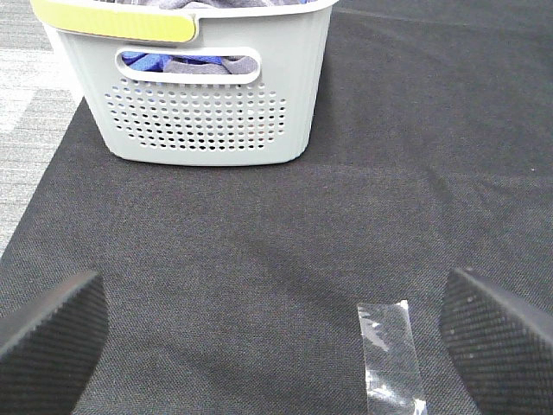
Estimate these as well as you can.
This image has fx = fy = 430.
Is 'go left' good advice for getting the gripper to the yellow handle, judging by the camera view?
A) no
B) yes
B
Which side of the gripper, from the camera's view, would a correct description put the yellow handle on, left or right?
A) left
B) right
A
